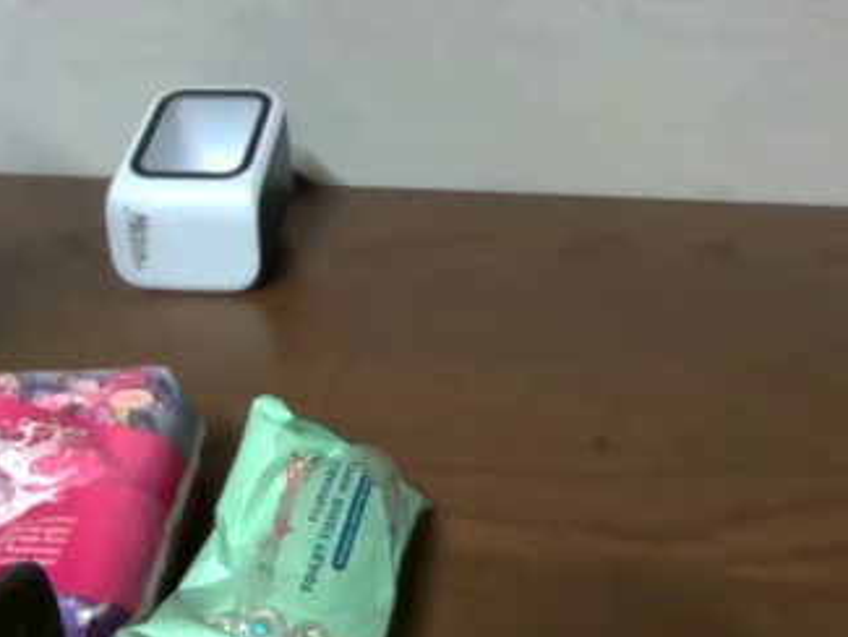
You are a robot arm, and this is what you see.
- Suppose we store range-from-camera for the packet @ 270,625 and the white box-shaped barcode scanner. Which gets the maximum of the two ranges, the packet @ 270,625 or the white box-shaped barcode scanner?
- The white box-shaped barcode scanner
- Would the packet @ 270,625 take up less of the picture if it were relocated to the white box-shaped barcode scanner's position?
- Yes
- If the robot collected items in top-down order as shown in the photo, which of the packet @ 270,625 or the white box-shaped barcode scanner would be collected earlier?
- The white box-shaped barcode scanner
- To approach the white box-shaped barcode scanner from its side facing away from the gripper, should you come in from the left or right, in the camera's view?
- Left
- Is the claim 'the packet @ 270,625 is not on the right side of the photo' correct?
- Yes
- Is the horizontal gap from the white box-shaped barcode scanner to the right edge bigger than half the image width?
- Yes
